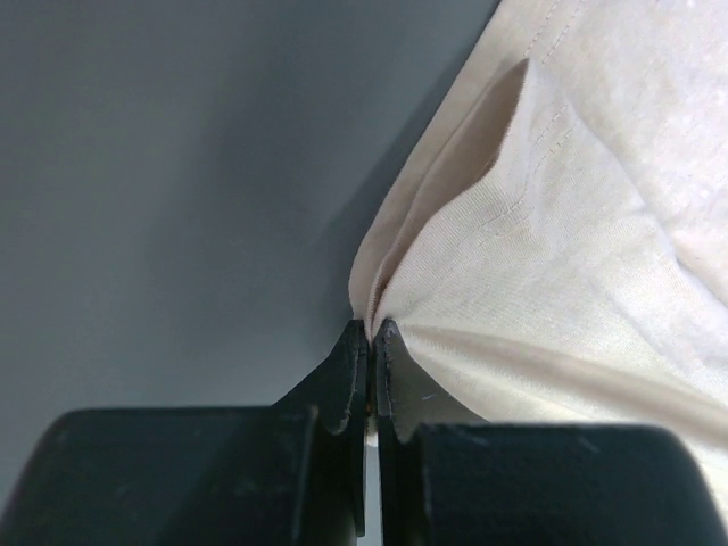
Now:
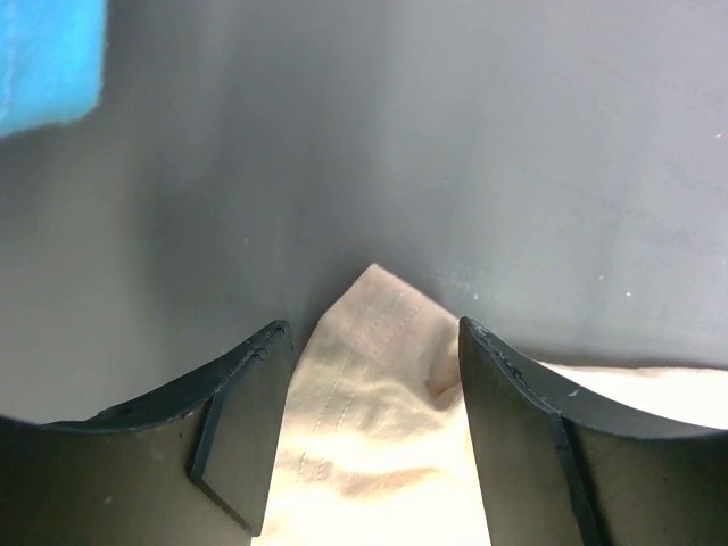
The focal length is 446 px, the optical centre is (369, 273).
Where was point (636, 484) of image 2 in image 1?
on the gripper
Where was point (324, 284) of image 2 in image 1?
out of view
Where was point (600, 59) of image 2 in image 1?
out of view
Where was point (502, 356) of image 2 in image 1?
on the gripper
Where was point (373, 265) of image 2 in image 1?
out of view
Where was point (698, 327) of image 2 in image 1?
out of view
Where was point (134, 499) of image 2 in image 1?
on the gripper
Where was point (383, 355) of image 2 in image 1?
out of view
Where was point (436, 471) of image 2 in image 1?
out of view
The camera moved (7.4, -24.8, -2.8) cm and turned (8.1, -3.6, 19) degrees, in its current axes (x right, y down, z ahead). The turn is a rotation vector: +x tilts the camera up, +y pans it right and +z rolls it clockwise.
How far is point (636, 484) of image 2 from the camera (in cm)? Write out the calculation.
Match in image 1: it moves with the camera, so can't triangulate
Depth ≈ 5.2 cm
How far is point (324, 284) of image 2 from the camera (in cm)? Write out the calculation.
Match in image 1: out of view, so can't triangulate
Depth ≈ 15.2 cm
